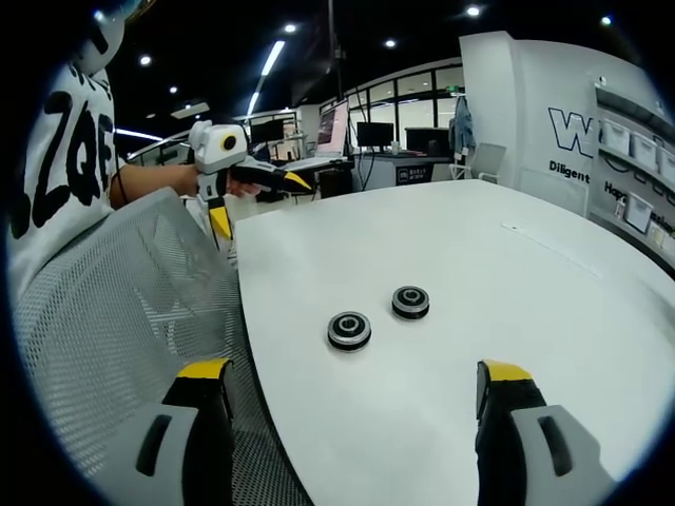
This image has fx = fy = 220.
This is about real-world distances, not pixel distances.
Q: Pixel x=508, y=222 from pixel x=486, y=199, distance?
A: approximately 233 millimeters
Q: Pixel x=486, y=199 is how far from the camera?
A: approximately 661 millimeters
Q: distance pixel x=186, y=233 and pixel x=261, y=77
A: approximately 4089 millimeters
